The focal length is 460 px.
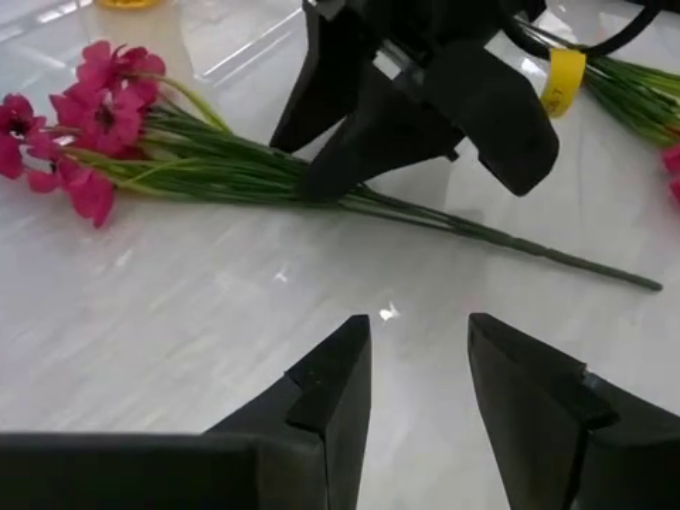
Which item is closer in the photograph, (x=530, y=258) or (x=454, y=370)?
(x=454, y=370)

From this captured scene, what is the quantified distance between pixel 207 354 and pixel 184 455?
0.551ft

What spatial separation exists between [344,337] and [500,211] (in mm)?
189

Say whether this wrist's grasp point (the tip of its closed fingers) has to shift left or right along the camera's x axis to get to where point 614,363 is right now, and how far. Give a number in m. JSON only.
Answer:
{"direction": "right", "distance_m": 0.105}

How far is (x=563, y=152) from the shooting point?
29.0cm

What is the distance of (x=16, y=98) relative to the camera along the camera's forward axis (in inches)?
9.32

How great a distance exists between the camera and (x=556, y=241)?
0.240 meters

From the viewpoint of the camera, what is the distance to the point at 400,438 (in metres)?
0.175

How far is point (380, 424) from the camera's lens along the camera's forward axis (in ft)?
0.585

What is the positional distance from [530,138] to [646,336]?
0.389 feet

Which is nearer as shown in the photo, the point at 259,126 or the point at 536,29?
the point at 259,126

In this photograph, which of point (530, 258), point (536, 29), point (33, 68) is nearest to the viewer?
point (530, 258)

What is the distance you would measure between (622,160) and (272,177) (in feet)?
0.736

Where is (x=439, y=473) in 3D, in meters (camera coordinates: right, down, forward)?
(0.037, 0.082, 0.167)

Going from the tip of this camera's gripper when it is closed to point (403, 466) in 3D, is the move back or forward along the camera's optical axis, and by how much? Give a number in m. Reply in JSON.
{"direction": "forward", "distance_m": 0.060}

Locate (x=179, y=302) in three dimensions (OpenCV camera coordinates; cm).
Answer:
(-7.2, 2.1, 21.2)

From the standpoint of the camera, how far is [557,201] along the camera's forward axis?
25.9 centimetres

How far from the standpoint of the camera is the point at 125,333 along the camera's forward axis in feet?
0.662

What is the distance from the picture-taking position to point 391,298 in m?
0.216

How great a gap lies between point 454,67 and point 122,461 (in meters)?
0.155

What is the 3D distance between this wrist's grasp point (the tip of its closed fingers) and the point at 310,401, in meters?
0.048

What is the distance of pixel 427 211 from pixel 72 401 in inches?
7.21

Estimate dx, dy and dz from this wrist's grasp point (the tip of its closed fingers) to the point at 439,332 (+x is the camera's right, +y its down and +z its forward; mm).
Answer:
(27, 15, 96)

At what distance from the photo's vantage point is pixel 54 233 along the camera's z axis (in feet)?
0.776

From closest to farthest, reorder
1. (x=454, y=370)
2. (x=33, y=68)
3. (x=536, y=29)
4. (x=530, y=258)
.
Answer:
1. (x=454, y=370)
2. (x=530, y=258)
3. (x=33, y=68)
4. (x=536, y=29)

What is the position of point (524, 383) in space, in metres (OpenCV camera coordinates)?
(0.030, 0.021, 0.071)

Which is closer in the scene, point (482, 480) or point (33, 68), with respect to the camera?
point (482, 480)
